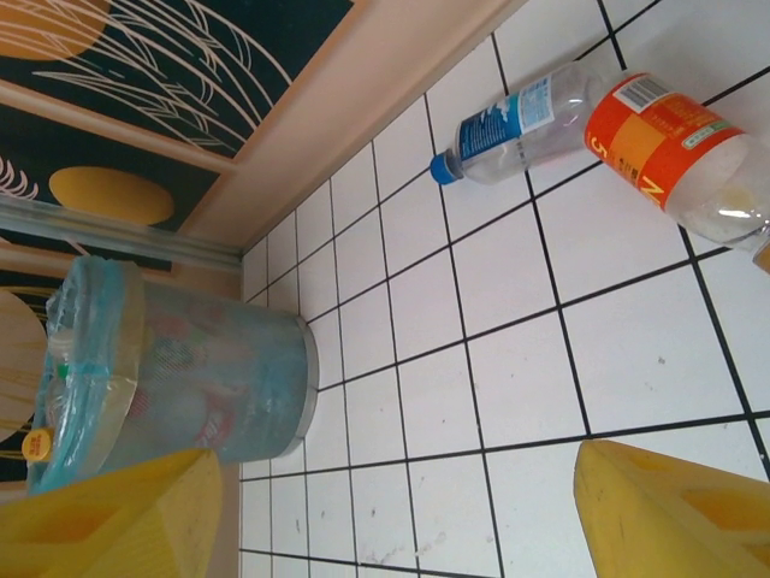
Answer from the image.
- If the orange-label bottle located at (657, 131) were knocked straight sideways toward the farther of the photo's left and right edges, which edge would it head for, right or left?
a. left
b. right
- a.
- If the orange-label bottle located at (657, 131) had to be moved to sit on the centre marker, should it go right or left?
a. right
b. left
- b.
